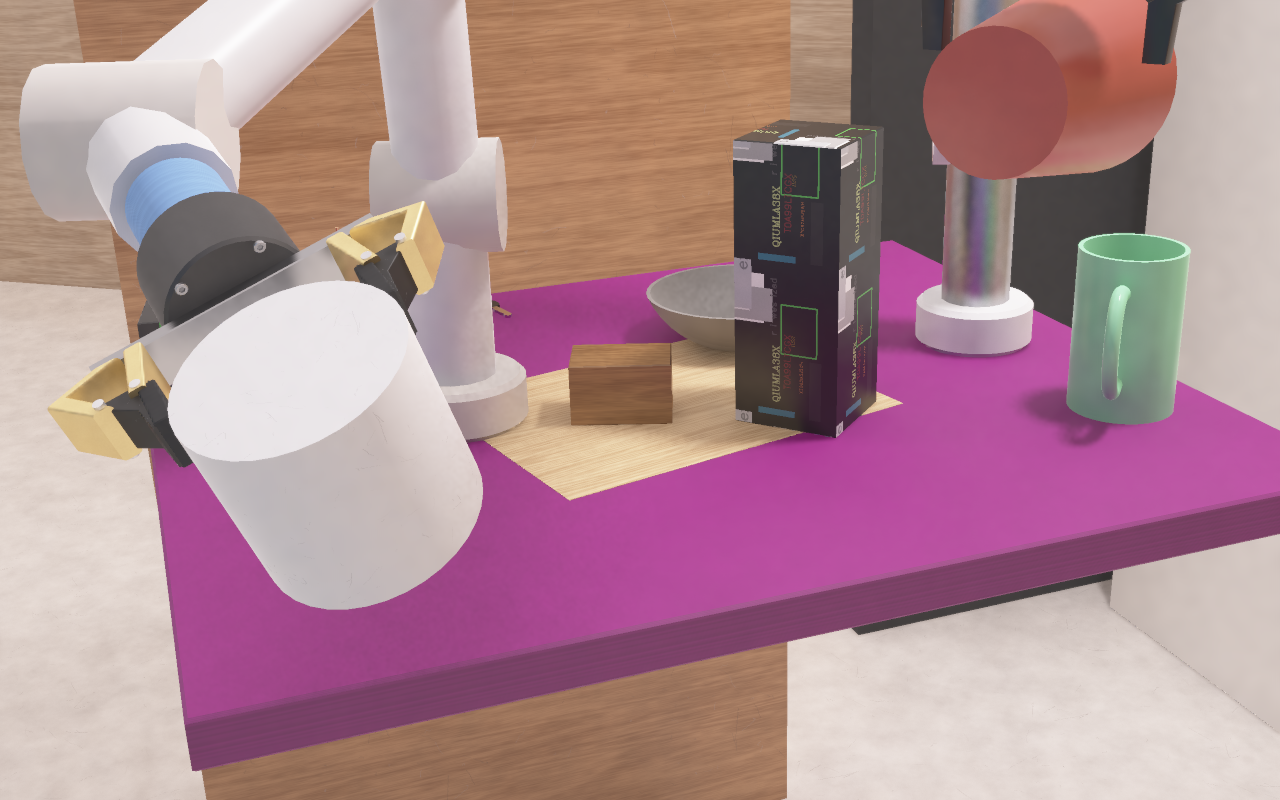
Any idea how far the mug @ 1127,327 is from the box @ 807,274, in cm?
21.3 cm
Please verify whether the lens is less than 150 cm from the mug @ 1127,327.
Yes
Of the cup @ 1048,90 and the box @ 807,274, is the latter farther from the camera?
Yes
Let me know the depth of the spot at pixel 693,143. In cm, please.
160.8 cm
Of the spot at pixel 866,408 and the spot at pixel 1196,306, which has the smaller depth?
The spot at pixel 866,408
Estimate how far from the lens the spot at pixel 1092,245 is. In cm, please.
100.6 cm
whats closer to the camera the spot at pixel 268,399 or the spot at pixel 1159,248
The spot at pixel 268,399
